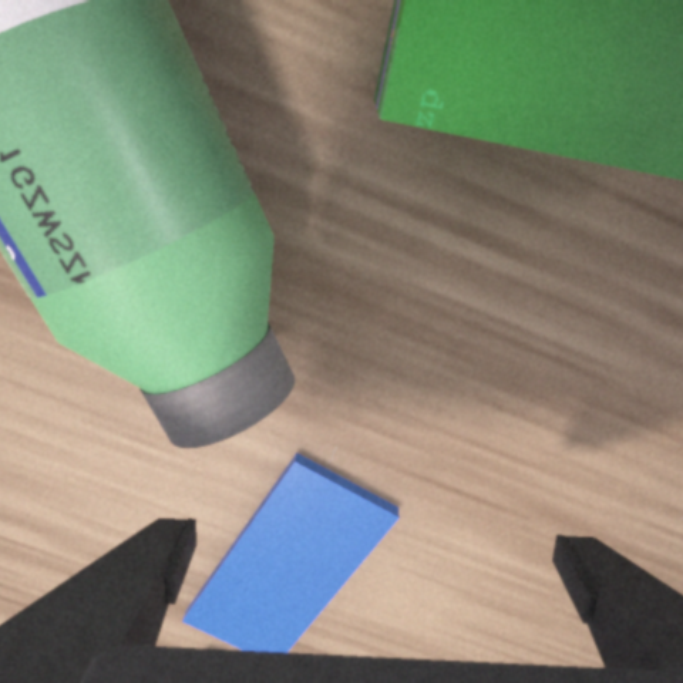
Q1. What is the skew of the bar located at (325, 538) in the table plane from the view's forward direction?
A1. 28 degrees

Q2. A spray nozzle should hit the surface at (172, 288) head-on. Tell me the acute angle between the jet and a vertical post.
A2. 26 degrees

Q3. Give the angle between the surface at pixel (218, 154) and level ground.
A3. 74 degrees

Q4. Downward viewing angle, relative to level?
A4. 66 degrees

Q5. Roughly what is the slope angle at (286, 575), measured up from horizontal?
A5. 0 degrees

